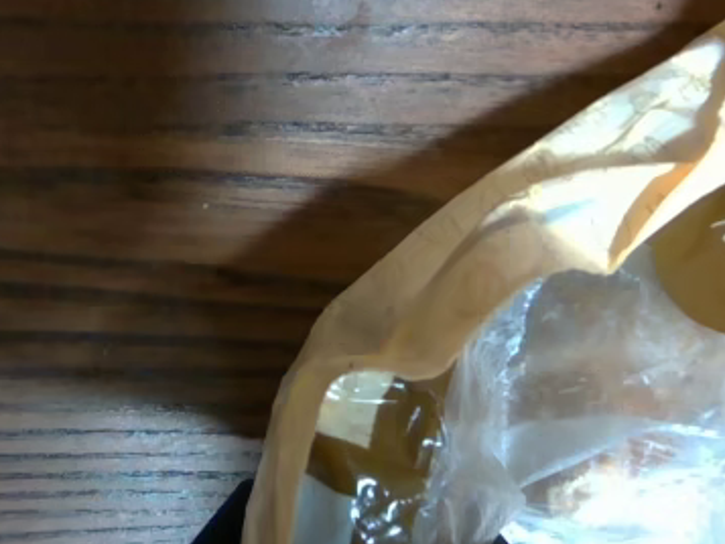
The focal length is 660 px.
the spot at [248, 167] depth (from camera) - 3.5 in
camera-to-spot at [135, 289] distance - 3.6 in
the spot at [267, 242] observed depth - 3.6 in
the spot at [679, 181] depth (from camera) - 3.5 in
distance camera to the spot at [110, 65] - 3.1 in
